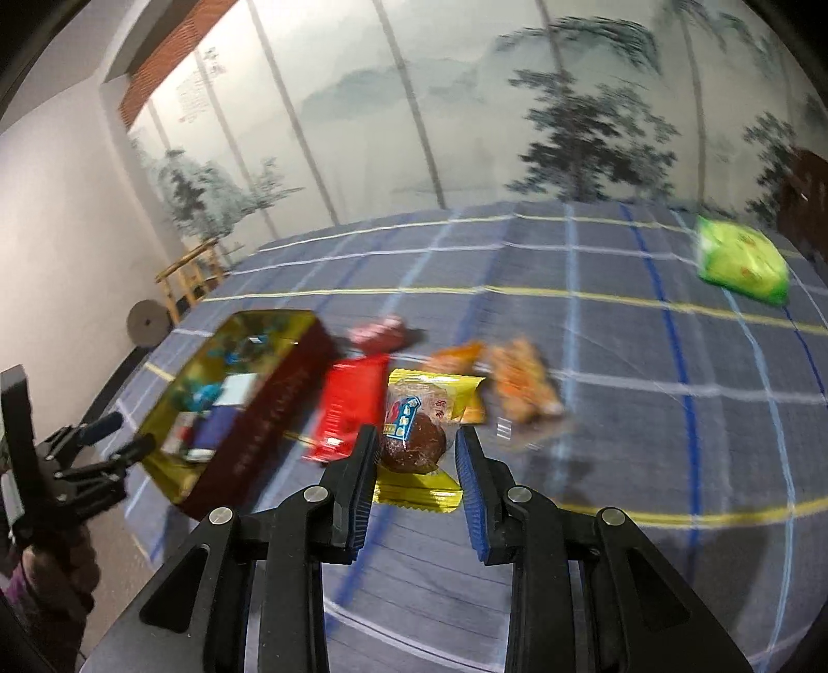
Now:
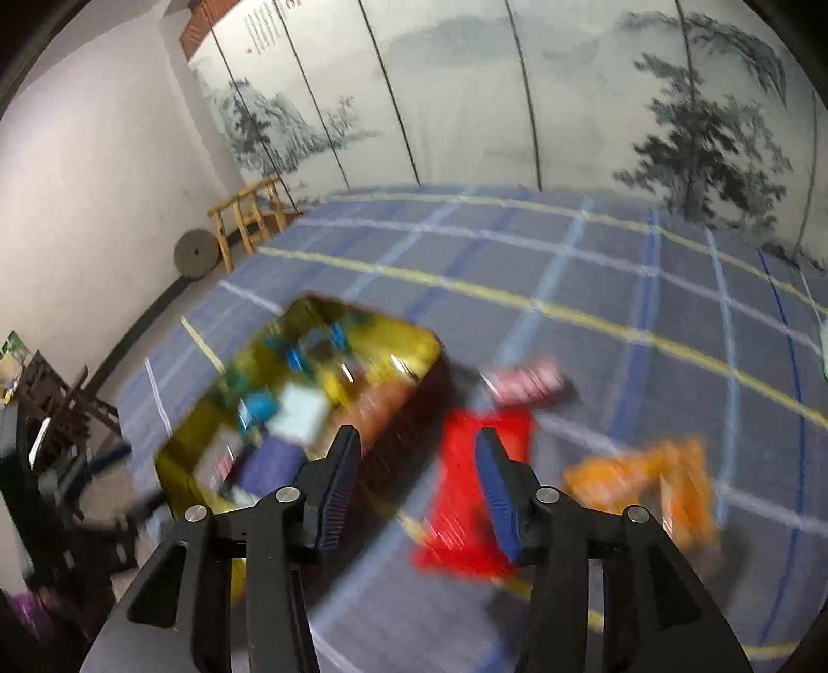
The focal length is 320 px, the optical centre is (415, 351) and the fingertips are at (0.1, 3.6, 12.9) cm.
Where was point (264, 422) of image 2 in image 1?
[211, 402]
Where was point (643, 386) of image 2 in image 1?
[480, 319]
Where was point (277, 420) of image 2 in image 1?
[220, 398]
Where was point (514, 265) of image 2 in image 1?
[390, 267]
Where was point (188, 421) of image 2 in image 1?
[154, 418]
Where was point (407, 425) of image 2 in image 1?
[303, 378]
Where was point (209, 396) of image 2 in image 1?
[168, 397]
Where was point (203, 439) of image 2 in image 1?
[167, 426]
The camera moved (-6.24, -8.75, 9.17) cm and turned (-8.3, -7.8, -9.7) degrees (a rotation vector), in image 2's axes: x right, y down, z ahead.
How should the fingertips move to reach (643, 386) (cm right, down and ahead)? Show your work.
Match in image 1: (480, 319)
Lens distortion: too large to triangulate
Depth ≈ 20.0 cm
Right of the camera ≈ 17.7 cm
Down from the camera ≈ 2.7 cm
Offset = (right, down, depth) - fingertips = (17.7, 2.7, 20.0) - (0.1, 3.6, 12.9) = (17.6, -0.9, 7.1) cm
Between the fingers? no
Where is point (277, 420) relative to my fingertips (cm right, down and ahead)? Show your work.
Match in image 1: (220, 398)
Lens distortion: noticeable, but triangulation still works here
With the camera's turn undone = (220, 398) rotated by (8.3, 7.8, 9.7) degrees = (275, 322)
Disparity in y = 322 - 420 = -98 px
Pixels from centre = 322 - 351 = -29 px
Depth = (focal length * move down - pixels from centre * move ahead) / disparity = (320 * (-8.75) - (-29) * 9.17) / (-98) = (-2800 - (-265.93)) / (-98) = -2534.07 / (-98) = 25.9 cm
Right of the camera ≈ -12.1 cm
Down from the camera ≈ 6.1 cm
Offset = (right, down, depth) - fingertips = (-12.1, 6.1, 25.9) - (0.1, 3.6, 12.9) = (-12.2, 2.5, 13.0) cm
Between the fingers? no
